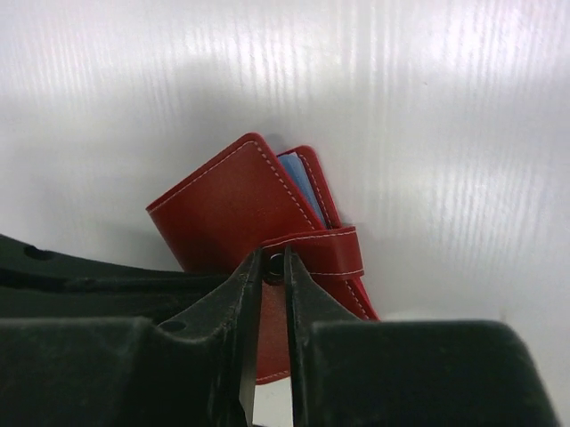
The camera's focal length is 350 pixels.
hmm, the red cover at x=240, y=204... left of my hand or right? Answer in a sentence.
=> To reach the red cover at x=240, y=204, the hand has to go left.
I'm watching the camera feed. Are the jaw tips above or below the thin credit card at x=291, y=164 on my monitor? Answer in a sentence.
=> In the image, the jaw tips are below the thin credit card at x=291, y=164.
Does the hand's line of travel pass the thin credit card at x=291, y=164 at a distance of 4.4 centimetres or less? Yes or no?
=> Yes
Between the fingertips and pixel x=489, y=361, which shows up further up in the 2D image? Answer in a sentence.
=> The fingertips are further up in the 2D image.
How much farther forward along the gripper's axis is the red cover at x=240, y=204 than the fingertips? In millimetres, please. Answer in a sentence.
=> The gripper's remaining advance to be level with the red cover at x=240, y=204 is 17 millimetres.
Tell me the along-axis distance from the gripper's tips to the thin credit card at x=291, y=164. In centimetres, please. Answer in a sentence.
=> Ignoring sideways offset, the thin credit card at x=291, y=164 is ahead of the fingertips along the gripper's axis by 3 centimetres.
